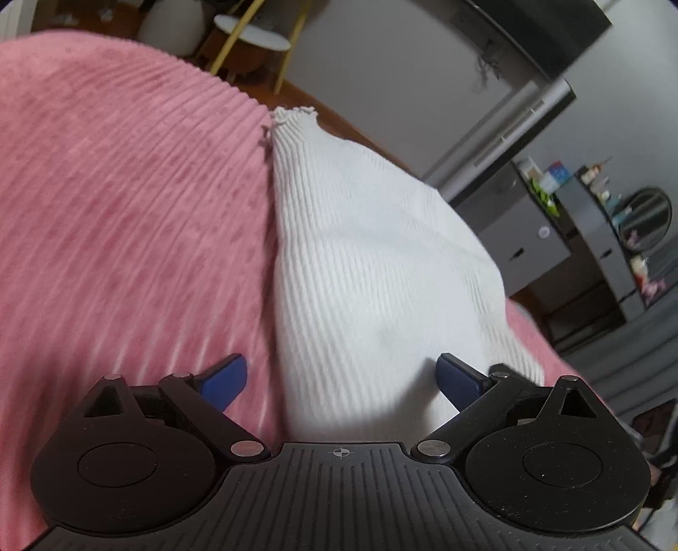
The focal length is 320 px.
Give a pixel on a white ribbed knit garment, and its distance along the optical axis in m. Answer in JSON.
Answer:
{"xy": [373, 262], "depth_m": 0.172}

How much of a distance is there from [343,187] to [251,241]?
0.07 m

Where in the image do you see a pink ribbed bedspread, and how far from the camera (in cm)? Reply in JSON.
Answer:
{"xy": [127, 203], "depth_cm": 15.0}

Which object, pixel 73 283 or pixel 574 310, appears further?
pixel 574 310

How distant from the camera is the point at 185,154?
190 mm

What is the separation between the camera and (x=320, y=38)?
1.23 m

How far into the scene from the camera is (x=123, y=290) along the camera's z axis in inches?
5.10

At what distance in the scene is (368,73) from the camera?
4.336 ft

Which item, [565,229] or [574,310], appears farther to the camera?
[574,310]

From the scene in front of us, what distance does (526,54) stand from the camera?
94.3 cm

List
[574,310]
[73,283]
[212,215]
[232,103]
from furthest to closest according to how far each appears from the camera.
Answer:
[574,310] > [232,103] > [212,215] > [73,283]

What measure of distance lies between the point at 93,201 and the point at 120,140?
0.06 m

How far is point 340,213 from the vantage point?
0.632 ft

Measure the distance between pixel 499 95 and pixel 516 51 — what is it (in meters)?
0.26

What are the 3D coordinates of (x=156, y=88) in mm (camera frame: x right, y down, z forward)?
(-157, -164, 200)

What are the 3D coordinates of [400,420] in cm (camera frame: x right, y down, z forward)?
(2.7, 6.2, 12.7)

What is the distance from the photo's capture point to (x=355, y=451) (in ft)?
0.20

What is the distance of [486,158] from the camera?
1185 mm

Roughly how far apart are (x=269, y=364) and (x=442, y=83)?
5.192 feet
